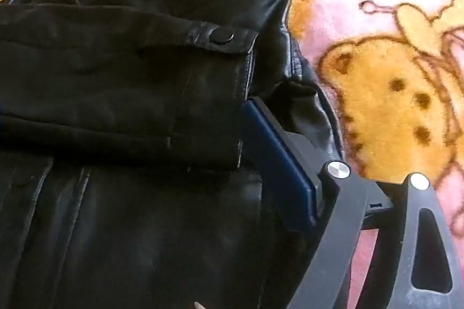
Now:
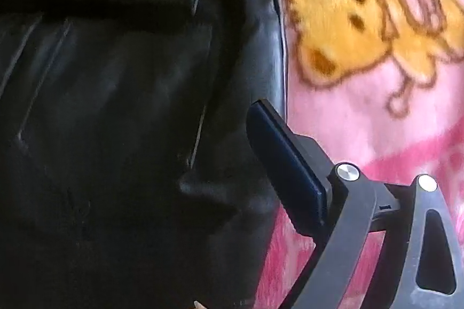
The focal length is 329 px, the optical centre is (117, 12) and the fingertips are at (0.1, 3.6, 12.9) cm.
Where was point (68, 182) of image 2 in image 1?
out of view
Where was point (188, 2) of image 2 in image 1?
[233, 160]
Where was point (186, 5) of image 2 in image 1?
[231, 164]
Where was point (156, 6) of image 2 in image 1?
[193, 164]
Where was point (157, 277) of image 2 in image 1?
out of view
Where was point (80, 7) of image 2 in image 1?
[95, 157]
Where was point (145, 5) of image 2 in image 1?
[178, 163]
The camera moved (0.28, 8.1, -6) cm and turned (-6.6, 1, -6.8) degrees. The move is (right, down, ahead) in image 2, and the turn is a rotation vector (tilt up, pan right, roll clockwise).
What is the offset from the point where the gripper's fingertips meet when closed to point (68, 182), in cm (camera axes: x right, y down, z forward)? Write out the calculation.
In image 1: out of view, so can't triangulate
Depth by eye ≈ 18.4 cm
Right of the camera ≈ -3.1 cm
Down from the camera ≈ 10.7 cm
From the fingertips = (right, down, depth) − fingertips = (-3.1, 10.7, 18.4) − (0.1, 3.6, 12.9) = (-3.2, 7.1, 5.5) cm
Would closing now pinch that exact spot? no
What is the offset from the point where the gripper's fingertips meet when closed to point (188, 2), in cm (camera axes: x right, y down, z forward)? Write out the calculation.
In image 1: (233, 160)
Lens distortion: too large to triangulate
Depth by eye ≈ 24.5 cm
Right of the camera = (x − centre x) × depth / focal length = (188 − 117) × 24.5 / 329 = 5.3 cm
Down from the camera = (y − centre y) × depth / focal length = (2 − 12) × 24.5 / 329 = -0.7 cm
From the fingertips = (right, down, depth) − fingertips = (5.3, -0.7, 24.5) − (0.1, 3.6, 12.9) = (5.2, -4.3, 11.6) cm
Would closing now pinch that exact spot? no
